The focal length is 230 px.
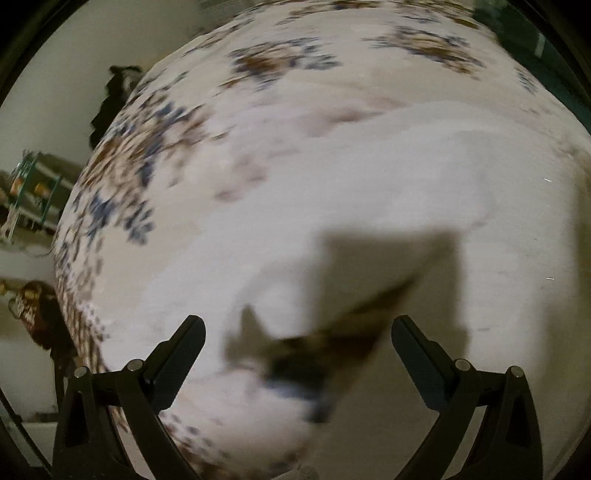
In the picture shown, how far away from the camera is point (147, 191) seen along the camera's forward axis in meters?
0.25

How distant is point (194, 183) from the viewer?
0.740 feet

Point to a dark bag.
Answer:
(37, 314)

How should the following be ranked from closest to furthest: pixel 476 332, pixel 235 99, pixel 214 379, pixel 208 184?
pixel 476 332 → pixel 214 379 → pixel 208 184 → pixel 235 99

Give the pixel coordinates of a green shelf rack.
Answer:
[33, 192]

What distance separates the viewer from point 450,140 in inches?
6.89

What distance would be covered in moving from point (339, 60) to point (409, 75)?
0.10m

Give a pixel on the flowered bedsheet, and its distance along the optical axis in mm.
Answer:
(155, 155), 266 mm

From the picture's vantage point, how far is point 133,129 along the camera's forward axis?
1.077ft

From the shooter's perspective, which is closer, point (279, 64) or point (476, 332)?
point (476, 332)

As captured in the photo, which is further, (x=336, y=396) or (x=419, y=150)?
(x=419, y=150)

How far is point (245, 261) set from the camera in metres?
0.18

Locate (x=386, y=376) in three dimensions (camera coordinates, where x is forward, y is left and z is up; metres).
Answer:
(0.138, -0.064, -0.091)

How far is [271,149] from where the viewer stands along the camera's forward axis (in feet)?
0.70

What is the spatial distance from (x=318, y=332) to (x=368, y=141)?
17.7 cm

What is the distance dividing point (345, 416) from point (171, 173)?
1.024 feet

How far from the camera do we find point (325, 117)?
213 millimetres

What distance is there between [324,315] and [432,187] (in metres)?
0.14

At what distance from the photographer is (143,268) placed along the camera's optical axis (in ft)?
0.69

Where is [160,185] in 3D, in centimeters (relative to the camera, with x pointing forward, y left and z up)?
(24.0, 17.1, 8.1)
